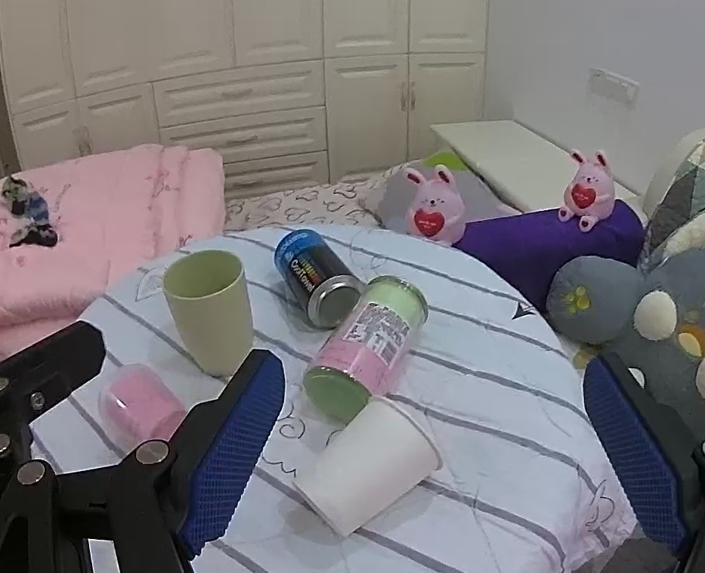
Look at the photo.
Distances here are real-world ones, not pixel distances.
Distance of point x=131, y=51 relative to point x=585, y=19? Approximately 1.85 metres.
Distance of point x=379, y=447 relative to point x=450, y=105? Approximately 2.14 metres.
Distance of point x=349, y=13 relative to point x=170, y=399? Approximately 1.94 metres.
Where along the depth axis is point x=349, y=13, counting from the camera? Maybe 1.81 metres.
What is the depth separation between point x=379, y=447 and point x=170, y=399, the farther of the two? 0.06 metres farther.
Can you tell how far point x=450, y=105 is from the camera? Approximately 2.14 metres.
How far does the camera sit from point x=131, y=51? Maybe 1.72 metres.
